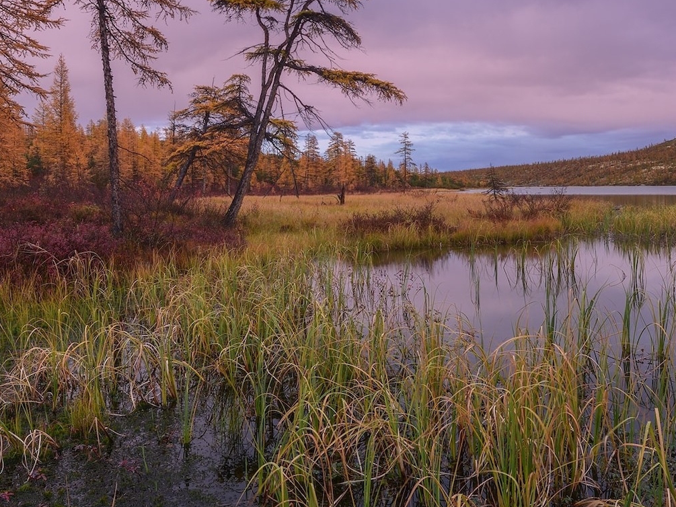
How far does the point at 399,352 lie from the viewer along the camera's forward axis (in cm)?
660

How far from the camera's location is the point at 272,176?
7297cm

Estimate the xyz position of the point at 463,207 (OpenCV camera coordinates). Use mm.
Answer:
(6346, -2572, 25589)

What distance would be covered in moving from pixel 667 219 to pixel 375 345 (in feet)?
67.0

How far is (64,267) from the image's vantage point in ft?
34.0

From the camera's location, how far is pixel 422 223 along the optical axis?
1989 cm

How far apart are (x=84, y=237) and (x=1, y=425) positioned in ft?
27.8

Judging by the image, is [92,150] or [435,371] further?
[92,150]

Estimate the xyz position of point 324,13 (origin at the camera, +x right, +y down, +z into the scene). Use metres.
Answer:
(-0.61, -9.09, 17.03)

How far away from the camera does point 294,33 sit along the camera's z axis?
17.6m

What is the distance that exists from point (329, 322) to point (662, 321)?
414cm

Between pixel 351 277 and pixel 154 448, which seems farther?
pixel 351 277

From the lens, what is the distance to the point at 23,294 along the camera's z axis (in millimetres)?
8429

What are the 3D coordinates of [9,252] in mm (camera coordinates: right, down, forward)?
(-7744, -39, 10307)

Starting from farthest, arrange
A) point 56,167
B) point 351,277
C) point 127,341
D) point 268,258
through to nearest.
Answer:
point 56,167 → point 268,258 → point 351,277 → point 127,341

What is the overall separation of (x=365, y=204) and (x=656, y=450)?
27.8 m

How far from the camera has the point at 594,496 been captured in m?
4.14

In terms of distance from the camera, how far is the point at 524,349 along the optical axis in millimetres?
4670

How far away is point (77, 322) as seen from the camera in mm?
7599

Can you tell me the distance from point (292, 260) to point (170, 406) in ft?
22.2

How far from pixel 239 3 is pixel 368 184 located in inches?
2287

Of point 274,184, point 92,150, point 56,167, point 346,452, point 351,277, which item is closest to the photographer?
point 346,452
